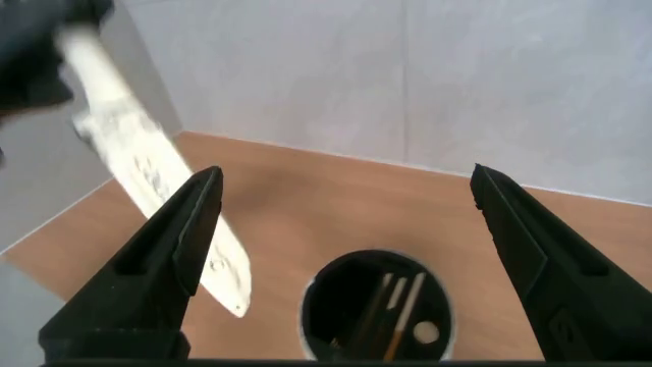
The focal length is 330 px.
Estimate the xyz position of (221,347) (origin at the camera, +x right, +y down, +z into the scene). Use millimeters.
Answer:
(-167, 269, 542)

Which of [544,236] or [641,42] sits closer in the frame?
[544,236]

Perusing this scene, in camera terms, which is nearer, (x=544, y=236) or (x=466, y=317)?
(x=544, y=236)

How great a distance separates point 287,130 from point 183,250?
2.851ft

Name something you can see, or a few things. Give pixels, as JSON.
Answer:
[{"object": "knife blade", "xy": [154, 194]}]

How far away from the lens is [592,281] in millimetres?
74

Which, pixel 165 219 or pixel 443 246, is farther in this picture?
pixel 443 246

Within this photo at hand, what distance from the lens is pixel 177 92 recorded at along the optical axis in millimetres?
1093

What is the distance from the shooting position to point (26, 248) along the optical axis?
84.7 centimetres

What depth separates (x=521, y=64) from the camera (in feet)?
1.778

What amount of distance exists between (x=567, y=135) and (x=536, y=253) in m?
0.613

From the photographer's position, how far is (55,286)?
73.1 centimetres

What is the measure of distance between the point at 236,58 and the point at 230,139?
1.009 feet

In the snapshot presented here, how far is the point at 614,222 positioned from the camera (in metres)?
0.595

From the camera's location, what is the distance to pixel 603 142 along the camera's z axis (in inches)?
21.55

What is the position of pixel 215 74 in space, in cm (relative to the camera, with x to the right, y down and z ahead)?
(-31.1, -31.0, 95.7)

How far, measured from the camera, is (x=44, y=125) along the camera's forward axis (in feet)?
2.735

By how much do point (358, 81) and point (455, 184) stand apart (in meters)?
0.318
